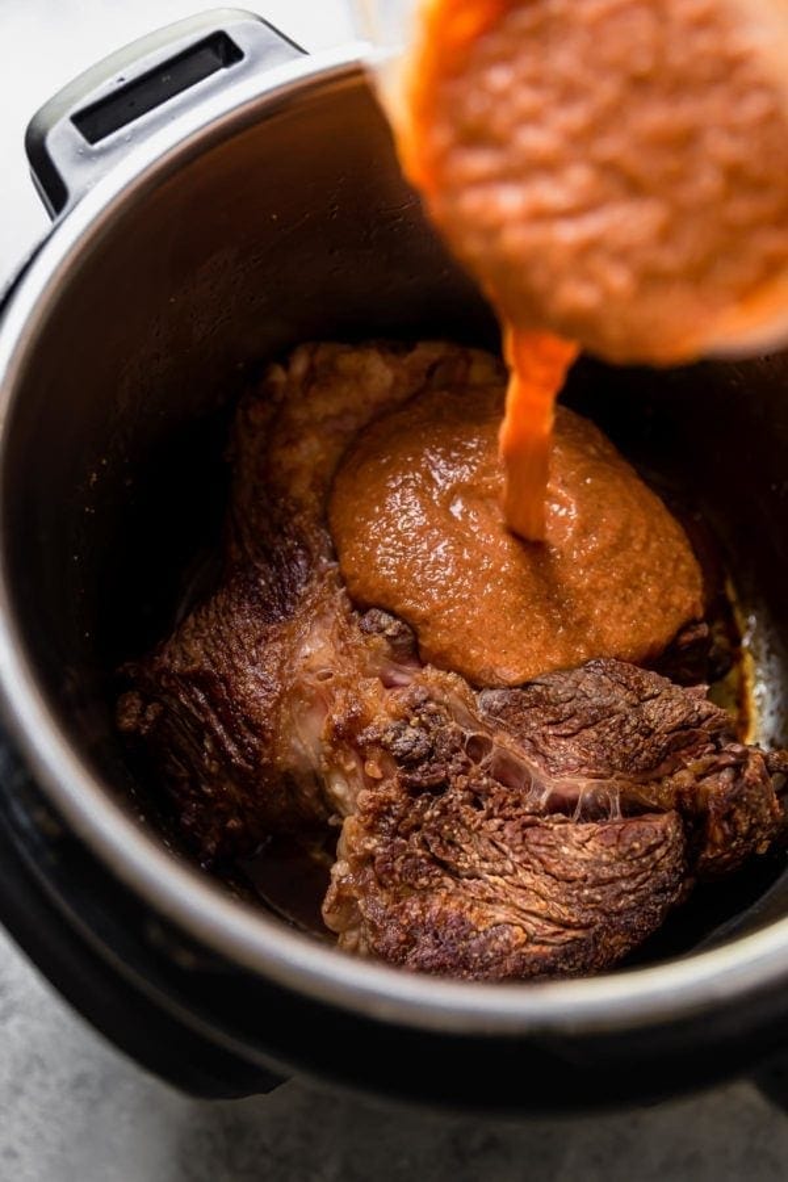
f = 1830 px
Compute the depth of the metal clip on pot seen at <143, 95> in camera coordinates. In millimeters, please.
499 mm
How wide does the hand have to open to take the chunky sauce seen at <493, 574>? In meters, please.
0.116 m
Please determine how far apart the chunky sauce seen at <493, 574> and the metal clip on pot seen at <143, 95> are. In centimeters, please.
16.8 cm
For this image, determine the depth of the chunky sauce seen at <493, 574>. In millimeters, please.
538 mm
